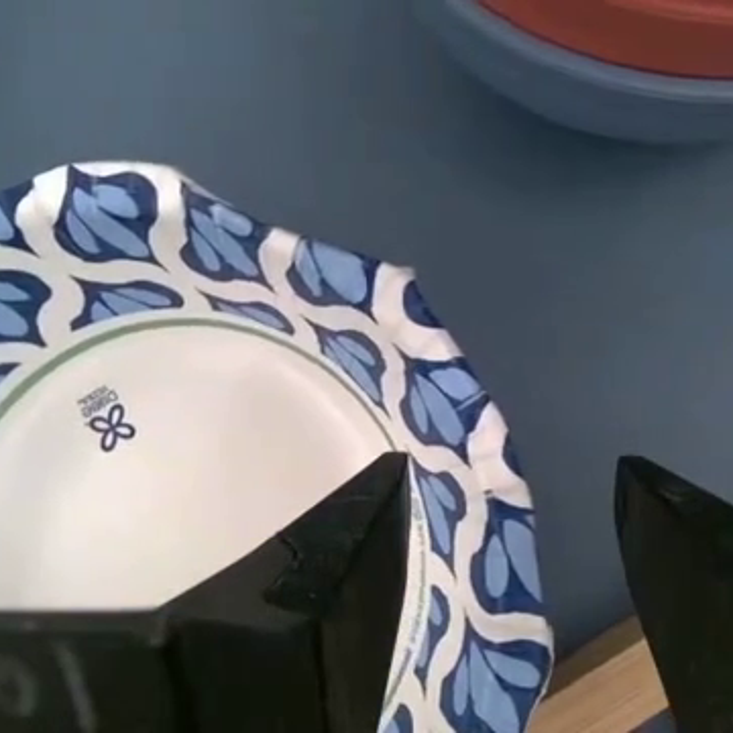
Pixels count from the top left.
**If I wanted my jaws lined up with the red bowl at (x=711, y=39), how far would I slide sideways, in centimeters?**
right: 3.1

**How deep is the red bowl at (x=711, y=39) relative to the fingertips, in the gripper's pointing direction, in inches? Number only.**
0.7

